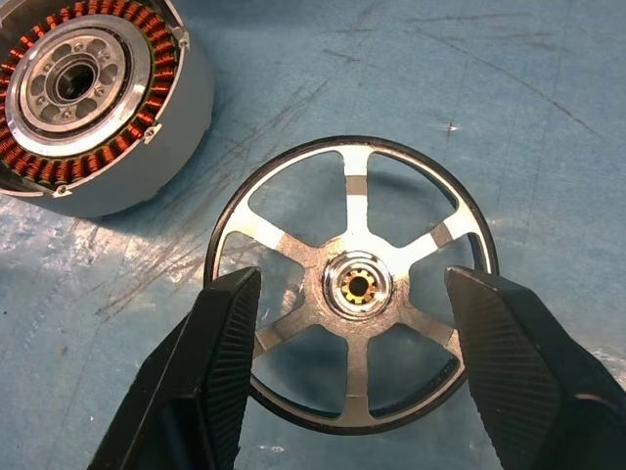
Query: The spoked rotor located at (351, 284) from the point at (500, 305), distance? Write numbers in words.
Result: Four centimetres
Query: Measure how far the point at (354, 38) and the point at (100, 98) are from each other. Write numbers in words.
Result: Twelve centimetres
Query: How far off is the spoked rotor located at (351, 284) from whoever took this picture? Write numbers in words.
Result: Eleven centimetres
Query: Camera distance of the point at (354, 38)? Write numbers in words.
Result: Eighteen centimetres
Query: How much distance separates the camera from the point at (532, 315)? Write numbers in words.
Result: Seven centimetres
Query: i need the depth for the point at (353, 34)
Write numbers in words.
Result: Eighteen centimetres
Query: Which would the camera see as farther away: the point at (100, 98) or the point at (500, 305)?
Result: The point at (100, 98)
